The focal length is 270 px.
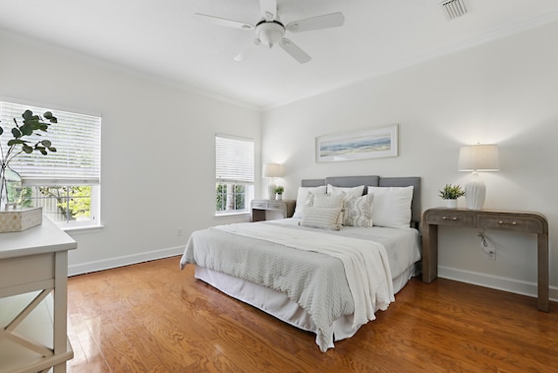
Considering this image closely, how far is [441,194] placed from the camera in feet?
10.1

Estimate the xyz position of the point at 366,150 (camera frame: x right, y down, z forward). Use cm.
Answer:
(129, -53, 388)

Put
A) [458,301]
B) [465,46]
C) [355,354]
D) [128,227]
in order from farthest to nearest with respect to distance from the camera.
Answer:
[128,227] > [465,46] > [458,301] > [355,354]

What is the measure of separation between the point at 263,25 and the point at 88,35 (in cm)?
206

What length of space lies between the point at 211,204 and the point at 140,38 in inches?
102

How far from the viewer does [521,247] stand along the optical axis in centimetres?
267

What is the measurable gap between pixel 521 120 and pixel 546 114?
191 millimetres

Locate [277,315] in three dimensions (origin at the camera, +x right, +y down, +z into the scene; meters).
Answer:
(-0.01, 1.04, 2.17)

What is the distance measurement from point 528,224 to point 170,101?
462 cm

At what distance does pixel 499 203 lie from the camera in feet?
9.17

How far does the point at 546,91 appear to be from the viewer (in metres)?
2.56

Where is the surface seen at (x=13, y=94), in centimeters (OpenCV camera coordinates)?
(-287, -99, 300)

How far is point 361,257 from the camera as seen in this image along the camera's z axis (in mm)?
2073

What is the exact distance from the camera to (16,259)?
0.83m

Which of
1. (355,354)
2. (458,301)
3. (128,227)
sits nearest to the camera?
(355,354)

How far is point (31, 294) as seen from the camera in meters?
1.70

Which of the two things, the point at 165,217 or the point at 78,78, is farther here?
the point at 165,217

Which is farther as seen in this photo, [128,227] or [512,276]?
[128,227]

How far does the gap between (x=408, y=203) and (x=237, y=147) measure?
10.5ft

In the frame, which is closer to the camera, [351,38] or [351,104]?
[351,38]

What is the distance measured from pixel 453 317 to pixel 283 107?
4132 millimetres

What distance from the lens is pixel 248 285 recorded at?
96.8 inches

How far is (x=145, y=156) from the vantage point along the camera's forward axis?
3941 mm
